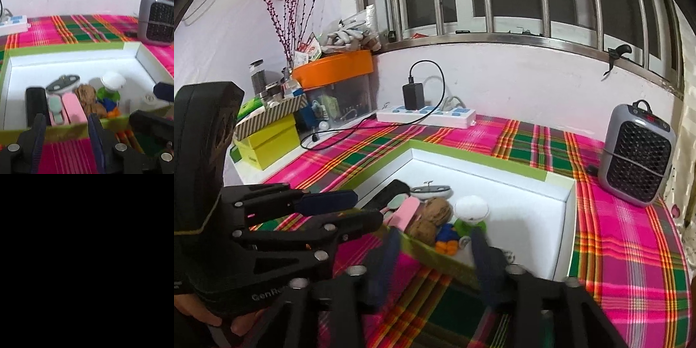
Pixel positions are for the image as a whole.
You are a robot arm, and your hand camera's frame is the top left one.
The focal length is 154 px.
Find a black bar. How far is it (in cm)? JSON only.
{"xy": [35, 104], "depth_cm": 17.2}
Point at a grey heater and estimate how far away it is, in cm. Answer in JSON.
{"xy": [159, 24], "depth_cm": 29.7}
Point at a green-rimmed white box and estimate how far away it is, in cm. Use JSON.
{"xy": [66, 49], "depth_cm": 24.7}
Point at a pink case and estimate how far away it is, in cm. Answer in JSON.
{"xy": [71, 111], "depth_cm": 16.1}
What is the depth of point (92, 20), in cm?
45.6
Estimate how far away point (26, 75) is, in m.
0.24
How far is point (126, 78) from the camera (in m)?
0.24
